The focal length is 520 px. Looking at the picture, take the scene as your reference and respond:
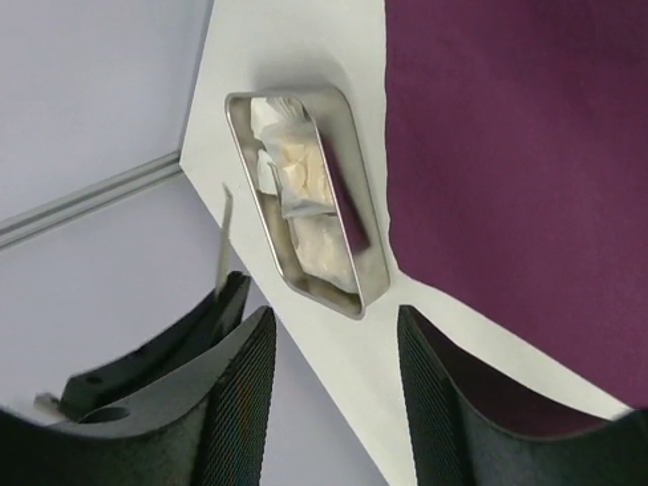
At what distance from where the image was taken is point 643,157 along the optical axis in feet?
0.897

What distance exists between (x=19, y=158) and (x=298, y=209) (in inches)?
14.72

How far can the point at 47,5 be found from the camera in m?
0.462

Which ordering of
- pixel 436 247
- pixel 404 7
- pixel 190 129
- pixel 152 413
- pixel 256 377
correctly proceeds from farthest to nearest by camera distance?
pixel 190 129 → pixel 436 247 → pixel 404 7 → pixel 256 377 → pixel 152 413

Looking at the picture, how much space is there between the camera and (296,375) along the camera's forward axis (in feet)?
2.792

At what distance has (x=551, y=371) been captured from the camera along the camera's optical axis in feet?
1.328

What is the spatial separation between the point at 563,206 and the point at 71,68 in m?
0.507

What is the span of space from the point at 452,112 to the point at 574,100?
0.301 feet

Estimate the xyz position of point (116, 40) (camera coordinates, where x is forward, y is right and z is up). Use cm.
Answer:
(55.3, -22.1, 21.6)

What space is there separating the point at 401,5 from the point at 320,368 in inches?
22.52

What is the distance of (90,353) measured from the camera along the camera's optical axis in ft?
2.514

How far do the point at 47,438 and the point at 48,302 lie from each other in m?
0.827

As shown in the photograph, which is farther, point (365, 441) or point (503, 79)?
point (365, 441)

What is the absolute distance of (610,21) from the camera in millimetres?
256

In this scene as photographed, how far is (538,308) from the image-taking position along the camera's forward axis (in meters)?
0.385

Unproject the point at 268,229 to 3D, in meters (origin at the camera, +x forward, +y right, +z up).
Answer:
(0.606, -0.064, 0.016)

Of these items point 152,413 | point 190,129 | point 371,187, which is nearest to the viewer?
point 152,413

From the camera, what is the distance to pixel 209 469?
0.076m

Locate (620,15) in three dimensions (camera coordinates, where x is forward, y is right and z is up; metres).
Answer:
(0.251, 0.149, 0.114)

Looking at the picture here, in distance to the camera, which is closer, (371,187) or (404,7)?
(404,7)

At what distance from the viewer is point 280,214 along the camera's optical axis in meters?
0.609

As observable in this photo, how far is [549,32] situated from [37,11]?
0.429 metres
